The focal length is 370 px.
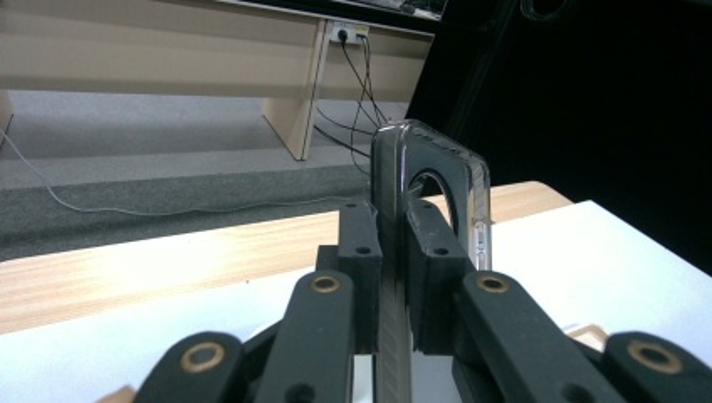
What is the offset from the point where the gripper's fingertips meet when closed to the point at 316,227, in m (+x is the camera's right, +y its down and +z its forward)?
(-0.057, 0.023, 0.330)

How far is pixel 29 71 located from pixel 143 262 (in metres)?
1.298

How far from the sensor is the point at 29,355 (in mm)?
236

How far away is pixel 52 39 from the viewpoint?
1154mm

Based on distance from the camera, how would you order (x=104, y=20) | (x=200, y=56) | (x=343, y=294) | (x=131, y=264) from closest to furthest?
(x=343, y=294) < (x=131, y=264) < (x=104, y=20) < (x=200, y=56)

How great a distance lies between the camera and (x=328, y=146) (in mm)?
2041

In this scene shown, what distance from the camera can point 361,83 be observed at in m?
1.689

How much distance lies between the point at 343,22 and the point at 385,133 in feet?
4.981

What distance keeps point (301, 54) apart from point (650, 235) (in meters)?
1.375

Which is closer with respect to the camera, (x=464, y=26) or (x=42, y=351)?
(x=42, y=351)

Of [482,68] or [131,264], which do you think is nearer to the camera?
[131,264]

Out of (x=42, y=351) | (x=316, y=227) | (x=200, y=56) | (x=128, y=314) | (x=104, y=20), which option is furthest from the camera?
(x=200, y=56)

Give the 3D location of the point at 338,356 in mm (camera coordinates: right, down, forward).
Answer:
(-3, 22, 53)

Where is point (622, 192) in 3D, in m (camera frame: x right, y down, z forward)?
(0.790, -0.029, 1.072)

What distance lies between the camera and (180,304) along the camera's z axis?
293 mm

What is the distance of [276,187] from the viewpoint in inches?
64.29

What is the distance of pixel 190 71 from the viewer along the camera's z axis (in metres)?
1.382

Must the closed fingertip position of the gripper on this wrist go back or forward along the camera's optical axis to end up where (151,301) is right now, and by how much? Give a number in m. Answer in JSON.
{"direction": "forward", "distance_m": 0.175}

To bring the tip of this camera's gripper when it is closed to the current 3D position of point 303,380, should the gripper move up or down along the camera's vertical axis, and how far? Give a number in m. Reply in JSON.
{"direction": "down", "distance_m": 0.016}

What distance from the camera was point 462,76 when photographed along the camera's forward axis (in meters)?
1.411

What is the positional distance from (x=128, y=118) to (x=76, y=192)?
25.52 inches

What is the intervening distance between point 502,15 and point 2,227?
5.810 ft

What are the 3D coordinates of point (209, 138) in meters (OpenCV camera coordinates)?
(-0.743, -0.322, 1.840)

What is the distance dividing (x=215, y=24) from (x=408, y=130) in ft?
4.749

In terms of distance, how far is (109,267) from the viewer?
32.8 centimetres

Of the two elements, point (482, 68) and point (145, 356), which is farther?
point (482, 68)

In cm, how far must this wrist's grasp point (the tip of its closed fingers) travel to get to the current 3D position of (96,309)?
29.4
